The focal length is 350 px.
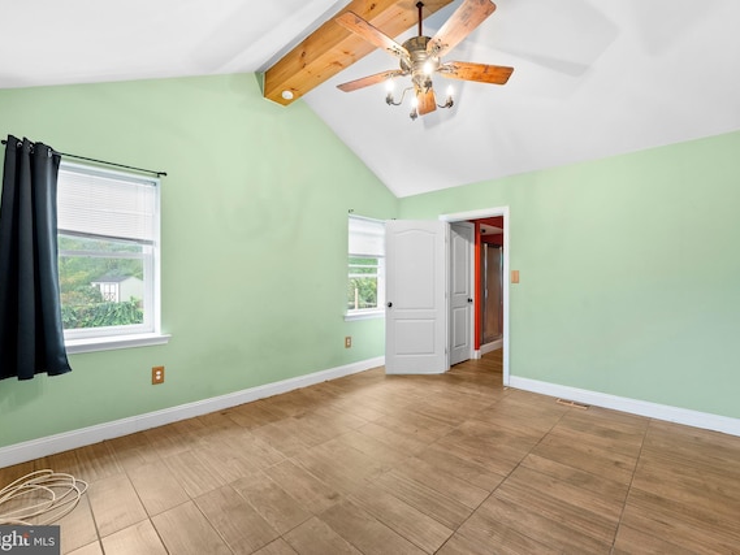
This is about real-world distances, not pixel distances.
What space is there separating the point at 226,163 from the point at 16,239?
5.23ft

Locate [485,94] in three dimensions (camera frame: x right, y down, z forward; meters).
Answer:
(1.04, -1.64, 3.06)

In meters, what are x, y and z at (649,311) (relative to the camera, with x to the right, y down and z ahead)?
(2.50, 0.30, 2.99)

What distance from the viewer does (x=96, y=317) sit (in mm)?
2754

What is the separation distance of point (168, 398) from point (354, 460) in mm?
1719

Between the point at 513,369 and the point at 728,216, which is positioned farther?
the point at 513,369

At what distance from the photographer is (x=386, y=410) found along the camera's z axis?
10.5 ft

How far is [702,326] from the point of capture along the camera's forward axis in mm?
2735

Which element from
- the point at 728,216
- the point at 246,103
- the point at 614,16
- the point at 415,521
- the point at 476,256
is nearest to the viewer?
the point at 415,521

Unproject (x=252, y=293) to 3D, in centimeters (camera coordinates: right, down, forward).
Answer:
(-115, 15, 350)

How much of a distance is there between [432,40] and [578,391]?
3342mm

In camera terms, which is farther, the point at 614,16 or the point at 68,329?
the point at 68,329

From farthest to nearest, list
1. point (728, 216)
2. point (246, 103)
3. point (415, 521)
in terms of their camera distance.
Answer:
point (246, 103)
point (728, 216)
point (415, 521)

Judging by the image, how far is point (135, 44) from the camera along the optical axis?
236cm

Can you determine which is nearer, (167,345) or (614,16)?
(614,16)

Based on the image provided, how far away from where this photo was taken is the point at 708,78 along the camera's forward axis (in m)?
2.36

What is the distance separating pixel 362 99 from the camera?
3.63 metres

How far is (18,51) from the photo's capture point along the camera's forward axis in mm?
2026

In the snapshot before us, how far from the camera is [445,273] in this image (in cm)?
448

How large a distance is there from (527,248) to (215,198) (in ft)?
10.6

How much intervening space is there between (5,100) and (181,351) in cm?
203

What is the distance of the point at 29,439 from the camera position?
2417 mm

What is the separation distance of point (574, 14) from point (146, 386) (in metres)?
4.11
